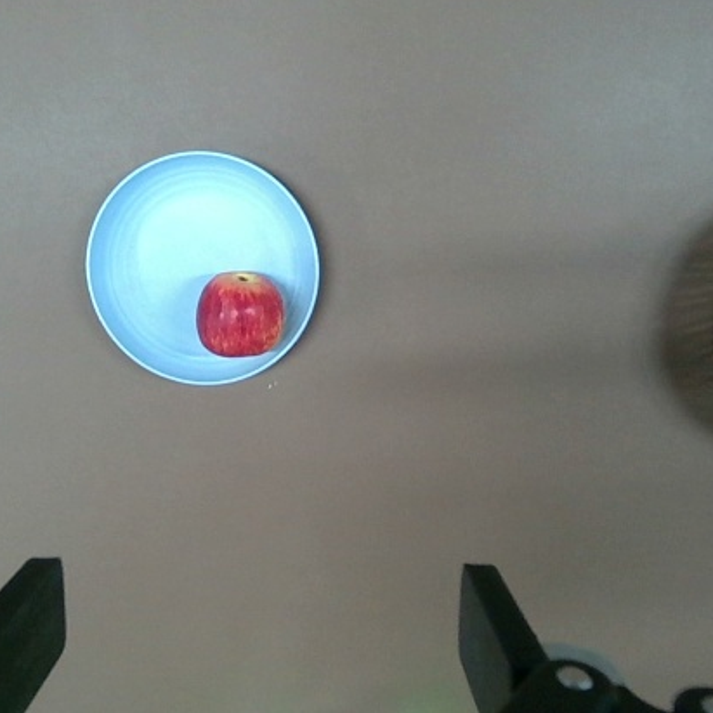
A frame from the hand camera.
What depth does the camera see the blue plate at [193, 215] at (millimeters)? approximately 579 mm
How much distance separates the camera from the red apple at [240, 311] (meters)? approximately 0.536 m
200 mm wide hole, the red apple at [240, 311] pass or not yes
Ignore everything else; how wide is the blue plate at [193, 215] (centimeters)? approximately 19.8 cm
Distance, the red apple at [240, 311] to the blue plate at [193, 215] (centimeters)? approximately 10.5 cm
